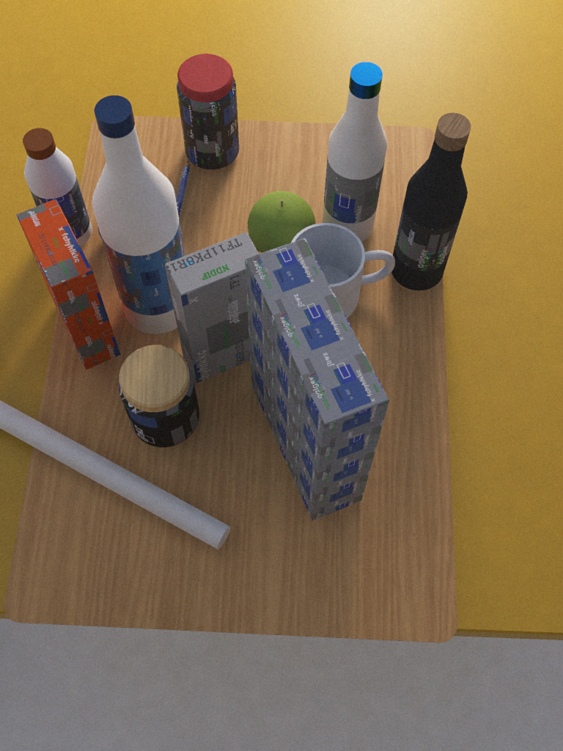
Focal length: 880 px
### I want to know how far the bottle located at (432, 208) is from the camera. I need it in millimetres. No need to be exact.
859

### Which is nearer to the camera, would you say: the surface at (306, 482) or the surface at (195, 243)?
surface at (306, 482)

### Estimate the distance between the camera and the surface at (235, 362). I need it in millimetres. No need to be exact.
934

